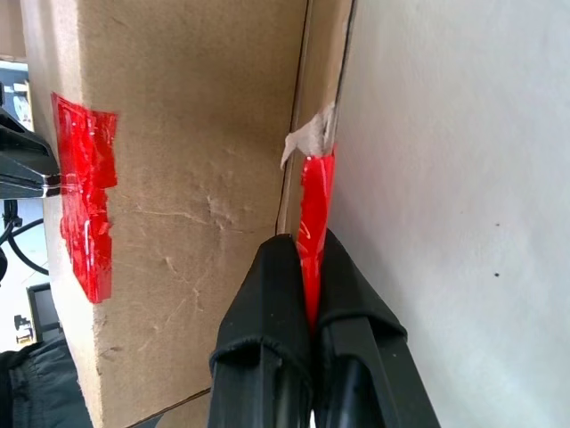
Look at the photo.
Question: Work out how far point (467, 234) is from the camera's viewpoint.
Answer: approximately 9.5 cm

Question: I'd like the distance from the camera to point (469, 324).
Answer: approximately 9.8 cm

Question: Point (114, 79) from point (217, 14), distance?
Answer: approximately 2.6 cm

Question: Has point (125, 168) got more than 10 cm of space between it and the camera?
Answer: no

